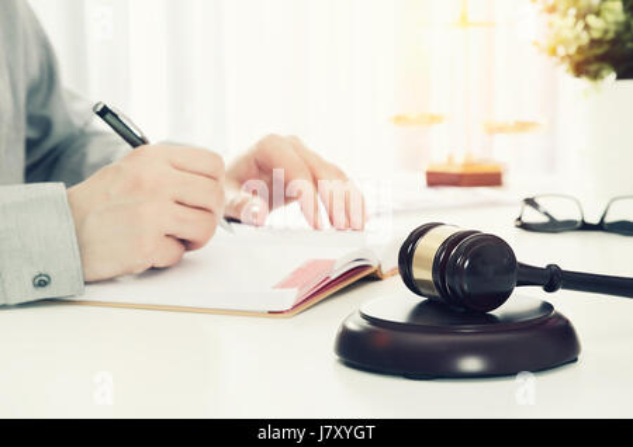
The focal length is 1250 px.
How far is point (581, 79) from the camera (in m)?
1.110
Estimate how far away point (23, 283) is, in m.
0.713
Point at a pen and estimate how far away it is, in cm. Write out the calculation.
Location: (132, 137)
Endpoints: (97, 103), (234, 232)
Span in pixels = sqrt((234 - 97)^2 + (232 - 103)^2) = 188 px
Physical span ≈ 12.0 cm
Depth = focal length * physical span / span in pixels = 1250 * 12.0 / 188 = 79.8 cm
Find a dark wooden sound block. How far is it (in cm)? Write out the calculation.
Location: (456, 338)
Endpoints: (338, 338), (577, 340)
Span in pixels = sqrt((577 - 338)^2 + (340 - 338)^2) = 239 px
Physical span ≈ 10.9 cm
Depth = focal length * physical span / span in pixels = 1250 * 10.9 / 239 = 57.0 cm
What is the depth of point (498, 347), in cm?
56.3
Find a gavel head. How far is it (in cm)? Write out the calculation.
Location: (459, 267)
Endpoints: (400, 252), (515, 281)
Span in pixels = sqrt((515 - 400)^2 + (281 - 252)^2) = 119 px
Physical span ≈ 5.6 cm
Depth = focal length * physical span / span in pixels = 1250 * 5.6 / 119 = 58.8 cm
